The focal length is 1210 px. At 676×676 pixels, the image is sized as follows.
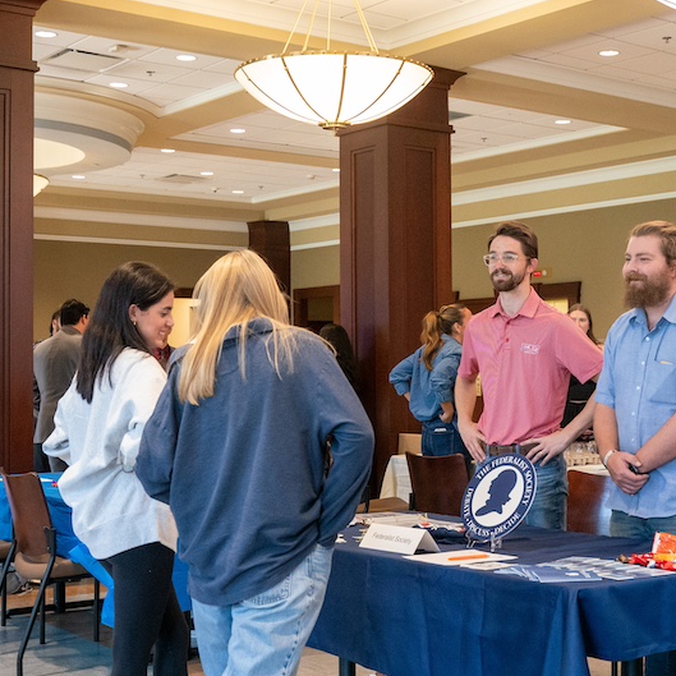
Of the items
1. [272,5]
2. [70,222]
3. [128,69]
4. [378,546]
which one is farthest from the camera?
[70,222]

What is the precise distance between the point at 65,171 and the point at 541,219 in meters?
5.70

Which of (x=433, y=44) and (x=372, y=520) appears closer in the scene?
(x=372, y=520)

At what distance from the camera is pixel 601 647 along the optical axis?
2950 mm

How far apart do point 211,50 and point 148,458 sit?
600cm

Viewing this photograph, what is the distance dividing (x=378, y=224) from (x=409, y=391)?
1.85 metres

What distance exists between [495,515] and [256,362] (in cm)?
112

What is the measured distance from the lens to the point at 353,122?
7267mm

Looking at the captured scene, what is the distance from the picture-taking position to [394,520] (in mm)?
4182

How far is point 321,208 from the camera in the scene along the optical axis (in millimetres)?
17231

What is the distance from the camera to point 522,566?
327 centimetres

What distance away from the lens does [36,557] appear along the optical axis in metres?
5.53

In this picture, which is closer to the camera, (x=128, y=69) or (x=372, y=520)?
(x=372, y=520)

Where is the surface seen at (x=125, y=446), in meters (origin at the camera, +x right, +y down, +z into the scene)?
(-0.60, 0.31, 3.46)

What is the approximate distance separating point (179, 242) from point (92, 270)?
1348mm

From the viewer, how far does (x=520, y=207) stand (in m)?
15.0

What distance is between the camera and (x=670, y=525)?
3697 mm

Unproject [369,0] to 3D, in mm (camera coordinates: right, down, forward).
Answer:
(210, -2220, 7930)

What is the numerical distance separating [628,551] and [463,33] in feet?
17.6

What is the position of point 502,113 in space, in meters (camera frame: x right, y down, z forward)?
(1.55, -2.12, 11.30)

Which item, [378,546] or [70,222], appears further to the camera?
[70,222]

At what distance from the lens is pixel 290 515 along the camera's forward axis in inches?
108

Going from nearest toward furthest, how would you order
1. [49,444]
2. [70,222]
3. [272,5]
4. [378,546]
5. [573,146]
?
[378,546]
[49,444]
[272,5]
[573,146]
[70,222]
